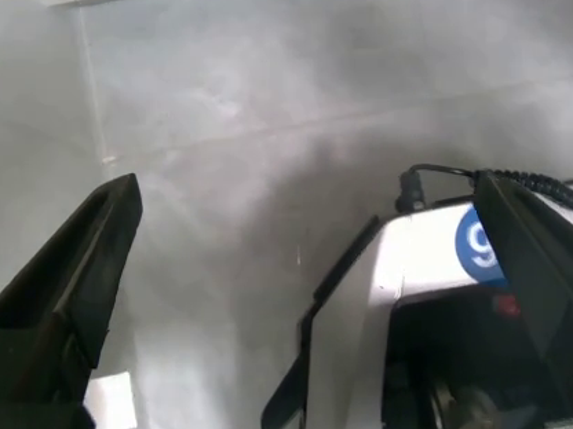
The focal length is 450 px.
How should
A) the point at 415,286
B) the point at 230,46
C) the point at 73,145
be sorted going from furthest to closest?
the point at 230,46
the point at 73,145
the point at 415,286

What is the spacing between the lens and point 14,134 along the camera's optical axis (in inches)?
19.16

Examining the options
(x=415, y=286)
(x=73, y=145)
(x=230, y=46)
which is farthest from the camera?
(x=230, y=46)

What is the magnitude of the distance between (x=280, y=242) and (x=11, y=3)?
1.532 feet

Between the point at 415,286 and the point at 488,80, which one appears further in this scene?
the point at 488,80

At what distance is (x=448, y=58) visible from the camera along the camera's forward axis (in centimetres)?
71.4

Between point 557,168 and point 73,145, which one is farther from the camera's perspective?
point 557,168

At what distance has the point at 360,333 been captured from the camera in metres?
0.46

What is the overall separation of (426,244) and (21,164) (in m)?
0.45

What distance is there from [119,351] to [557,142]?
767 mm

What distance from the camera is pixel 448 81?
71.4 cm

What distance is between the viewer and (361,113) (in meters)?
0.71

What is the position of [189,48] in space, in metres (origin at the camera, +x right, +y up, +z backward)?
(-0.153, 0.261, -0.706)

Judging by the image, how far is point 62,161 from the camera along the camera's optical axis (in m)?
0.57

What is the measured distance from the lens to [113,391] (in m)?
0.70

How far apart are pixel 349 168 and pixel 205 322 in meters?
0.33

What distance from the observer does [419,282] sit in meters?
0.47

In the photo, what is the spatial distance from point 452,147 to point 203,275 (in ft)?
1.45

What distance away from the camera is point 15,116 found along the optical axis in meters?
0.49

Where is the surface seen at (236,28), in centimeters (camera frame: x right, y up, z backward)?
(-7.8, 28.8, -69.5)

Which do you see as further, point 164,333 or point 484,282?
point 164,333

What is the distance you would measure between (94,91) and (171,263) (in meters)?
0.30

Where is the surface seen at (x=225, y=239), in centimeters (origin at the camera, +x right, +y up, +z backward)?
(-9.8, -4.0, -71.8)
